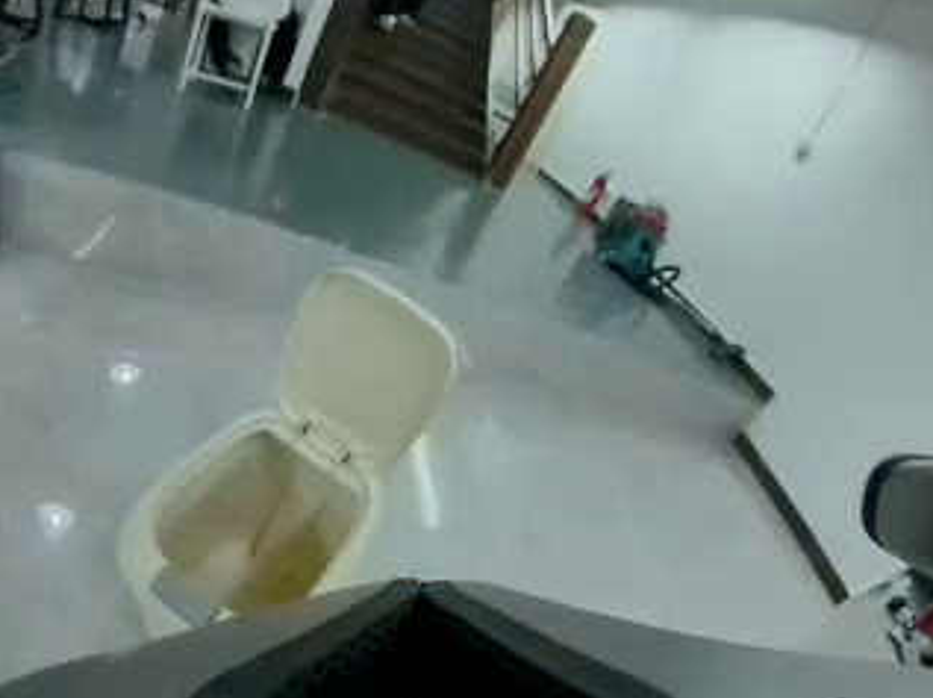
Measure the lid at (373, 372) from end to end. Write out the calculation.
True span ≈ 18.1 cm
Edges: (296, 323), (435, 412)
Span in pixels = √((435 − 296)² + (412 − 323)²) = 165 px
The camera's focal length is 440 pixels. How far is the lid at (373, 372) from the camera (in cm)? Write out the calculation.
Depth = focal length × true span / span in pixels = 440 × 18.1 / 165 = 48.3 cm
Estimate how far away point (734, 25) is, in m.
2.465
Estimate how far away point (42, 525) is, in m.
0.629
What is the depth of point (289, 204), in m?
1.302
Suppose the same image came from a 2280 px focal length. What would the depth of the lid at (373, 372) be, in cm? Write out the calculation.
Depth = focal length × true span / span in pixels = 2280 × 18.1 / 165 = 250.1 cm
